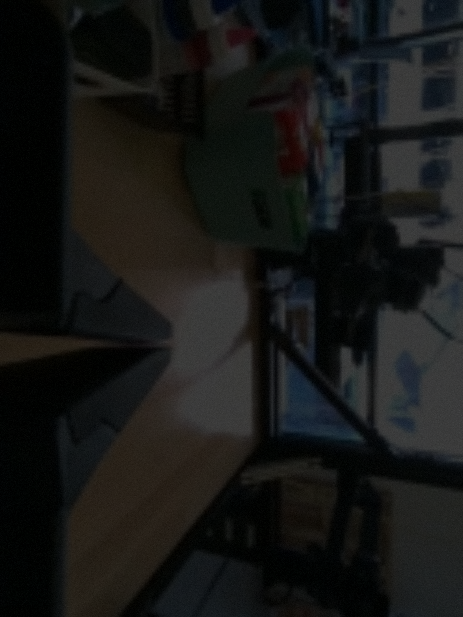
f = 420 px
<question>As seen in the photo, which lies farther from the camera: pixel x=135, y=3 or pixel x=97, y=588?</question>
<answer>Pixel x=97, y=588.</answer>
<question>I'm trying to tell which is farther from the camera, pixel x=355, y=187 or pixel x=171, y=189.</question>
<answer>Pixel x=355, y=187.</answer>
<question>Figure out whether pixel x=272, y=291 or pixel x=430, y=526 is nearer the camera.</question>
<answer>Pixel x=272, y=291.</answer>
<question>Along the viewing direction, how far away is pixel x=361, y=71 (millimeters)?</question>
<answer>2570 mm.</answer>
